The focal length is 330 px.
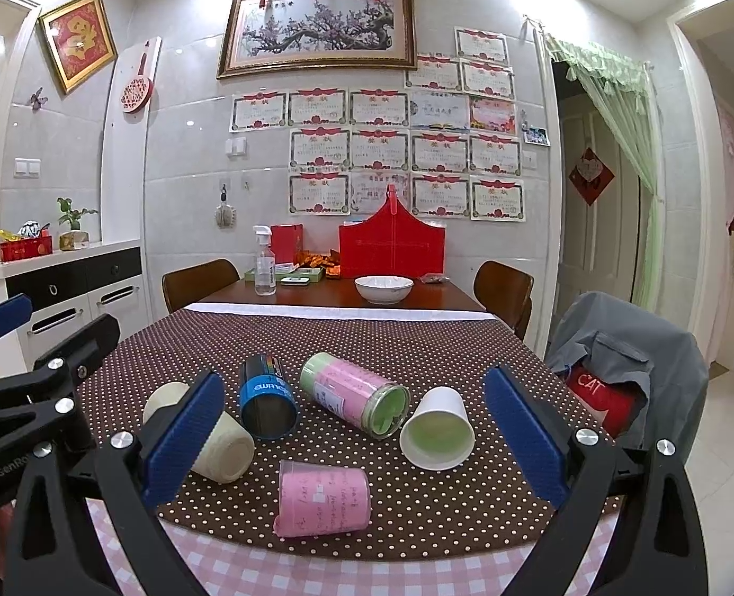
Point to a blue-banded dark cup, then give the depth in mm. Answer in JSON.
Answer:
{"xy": [266, 399], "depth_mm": 331}

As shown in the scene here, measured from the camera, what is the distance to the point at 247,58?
3.923 ft

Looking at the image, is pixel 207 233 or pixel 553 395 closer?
pixel 553 395

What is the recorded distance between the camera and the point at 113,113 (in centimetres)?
119.9

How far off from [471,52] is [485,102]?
28.4cm

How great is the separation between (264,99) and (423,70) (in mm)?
758

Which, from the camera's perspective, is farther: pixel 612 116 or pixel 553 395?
pixel 612 116

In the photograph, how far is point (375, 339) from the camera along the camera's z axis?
0.65 meters

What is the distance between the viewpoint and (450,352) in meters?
0.58

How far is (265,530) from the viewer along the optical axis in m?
0.21

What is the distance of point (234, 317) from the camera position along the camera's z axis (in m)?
0.75

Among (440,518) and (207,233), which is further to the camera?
(207,233)

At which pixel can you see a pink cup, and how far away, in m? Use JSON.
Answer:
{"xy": [324, 502], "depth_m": 0.202}

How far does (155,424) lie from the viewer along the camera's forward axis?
0.07 m

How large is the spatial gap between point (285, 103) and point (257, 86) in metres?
0.18

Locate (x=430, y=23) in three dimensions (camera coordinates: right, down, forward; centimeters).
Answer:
(33.2, -133.7, 115.7)

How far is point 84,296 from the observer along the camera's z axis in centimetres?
99.9

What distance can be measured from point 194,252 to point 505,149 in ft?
5.21

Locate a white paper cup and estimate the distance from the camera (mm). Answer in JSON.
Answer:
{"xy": [438, 436], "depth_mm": 326}

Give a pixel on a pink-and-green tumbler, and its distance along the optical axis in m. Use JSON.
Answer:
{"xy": [356, 394], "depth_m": 0.349}

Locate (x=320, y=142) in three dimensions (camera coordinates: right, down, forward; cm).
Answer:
(-20.5, -68.8, 132.5)

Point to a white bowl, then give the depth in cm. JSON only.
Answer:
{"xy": [383, 289], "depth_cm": 87.4}

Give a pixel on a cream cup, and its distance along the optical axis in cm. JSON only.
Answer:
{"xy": [223, 444], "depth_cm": 24.6}
